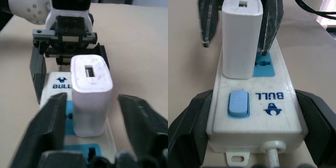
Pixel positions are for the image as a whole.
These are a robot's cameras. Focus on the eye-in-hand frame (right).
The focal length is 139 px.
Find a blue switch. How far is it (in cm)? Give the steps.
Pixel: (238, 103)
Opposite edges: (228, 103), (249, 103)
Span in pixels = 249 − 228 = 21 px
Physical span ≈ 1.3 cm
Depth = focal length × physical span ÷ span in pixels = 139 × 1.3 ÷ 21 = 8.6 cm
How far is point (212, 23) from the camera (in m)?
0.097
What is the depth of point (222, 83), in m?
0.102
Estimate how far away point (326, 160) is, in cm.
6.6
